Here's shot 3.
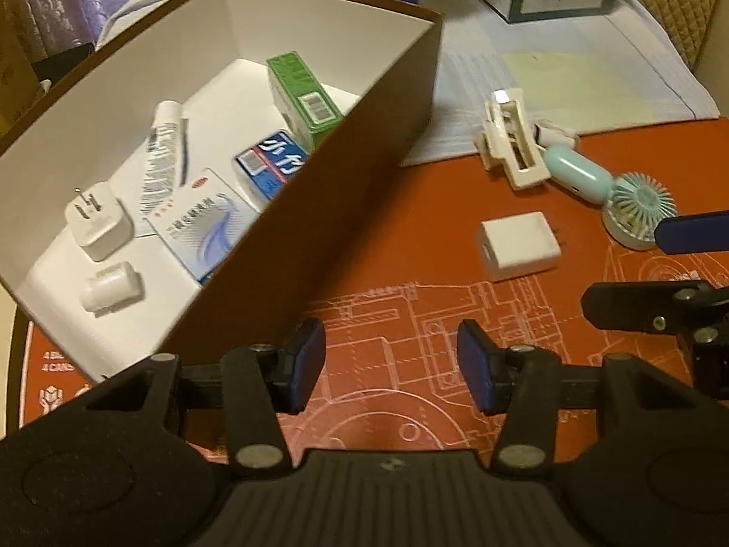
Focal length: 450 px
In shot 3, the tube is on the left.
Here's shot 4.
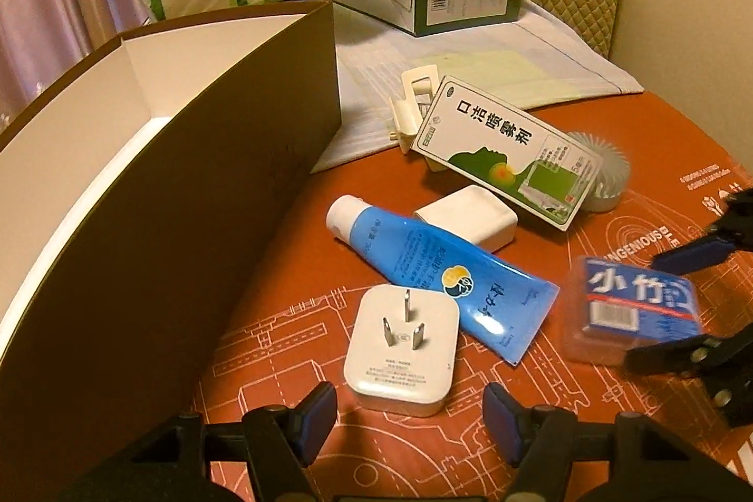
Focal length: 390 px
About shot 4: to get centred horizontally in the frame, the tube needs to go left.
